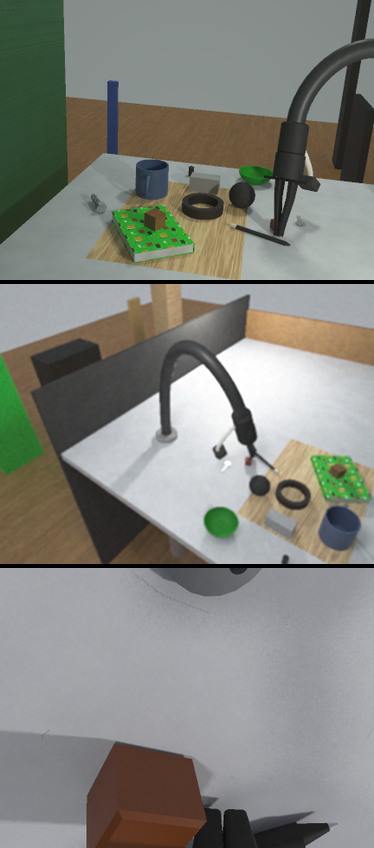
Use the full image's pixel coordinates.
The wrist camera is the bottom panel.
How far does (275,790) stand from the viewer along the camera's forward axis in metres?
0.145

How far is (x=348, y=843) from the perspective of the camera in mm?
182

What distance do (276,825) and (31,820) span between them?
0.088 metres

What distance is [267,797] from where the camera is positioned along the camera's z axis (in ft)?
0.481

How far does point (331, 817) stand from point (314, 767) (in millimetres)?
36

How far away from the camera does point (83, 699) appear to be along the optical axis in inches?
4.06

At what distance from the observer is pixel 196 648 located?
9.9 centimetres

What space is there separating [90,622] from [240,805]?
3.44 inches

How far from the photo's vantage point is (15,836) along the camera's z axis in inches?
5.40

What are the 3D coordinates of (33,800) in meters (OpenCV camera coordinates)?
(-0.046, 0.028, 0.126)

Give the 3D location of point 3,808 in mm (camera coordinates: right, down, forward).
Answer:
(-55, 30, 126)

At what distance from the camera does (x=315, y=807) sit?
0.157m

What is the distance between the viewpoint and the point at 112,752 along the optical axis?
0.370ft
